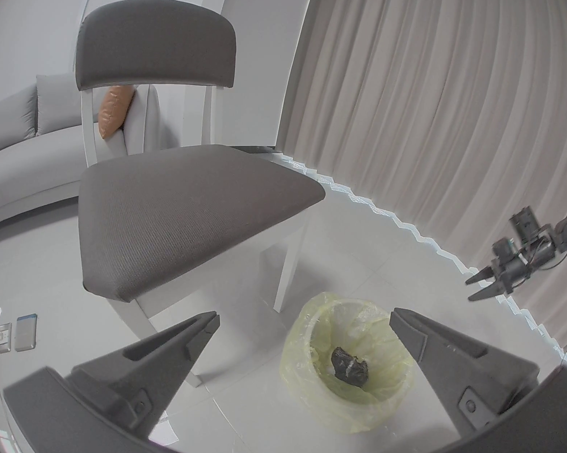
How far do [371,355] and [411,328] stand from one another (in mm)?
435

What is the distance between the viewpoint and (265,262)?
77.1 centimetres

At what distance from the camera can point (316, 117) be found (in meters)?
1.661

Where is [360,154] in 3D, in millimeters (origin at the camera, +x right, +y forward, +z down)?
(647, 1453, -614)

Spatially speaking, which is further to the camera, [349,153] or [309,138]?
[309,138]

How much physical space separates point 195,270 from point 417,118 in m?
1.509

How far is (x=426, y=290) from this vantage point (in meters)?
0.757

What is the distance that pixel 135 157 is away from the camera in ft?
1.064

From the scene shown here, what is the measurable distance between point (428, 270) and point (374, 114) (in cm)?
123.5

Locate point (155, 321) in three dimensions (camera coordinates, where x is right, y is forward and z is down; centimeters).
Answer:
(-39.7, 48.1, 29.1)

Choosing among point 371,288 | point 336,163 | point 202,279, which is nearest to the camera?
point 202,279

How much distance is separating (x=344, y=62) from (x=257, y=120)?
1.046m

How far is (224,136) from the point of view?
171.1 cm

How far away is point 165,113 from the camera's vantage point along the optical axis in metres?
1.063

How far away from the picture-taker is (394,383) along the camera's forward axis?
25.7cm

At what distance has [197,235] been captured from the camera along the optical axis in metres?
0.183

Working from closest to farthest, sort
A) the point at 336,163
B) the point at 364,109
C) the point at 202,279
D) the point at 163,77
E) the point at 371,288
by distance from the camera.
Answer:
the point at 202,279
the point at 163,77
the point at 371,288
the point at 364,109
the point at 336,163

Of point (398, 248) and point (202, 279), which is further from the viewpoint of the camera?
point (398, 248)

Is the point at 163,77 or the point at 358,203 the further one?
the point at 358,203

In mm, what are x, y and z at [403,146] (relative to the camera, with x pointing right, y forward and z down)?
(848, 1114, -575)

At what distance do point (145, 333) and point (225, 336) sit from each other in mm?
366

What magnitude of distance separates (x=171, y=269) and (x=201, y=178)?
17.5 cm

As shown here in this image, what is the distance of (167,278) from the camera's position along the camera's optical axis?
15.8 centimetres
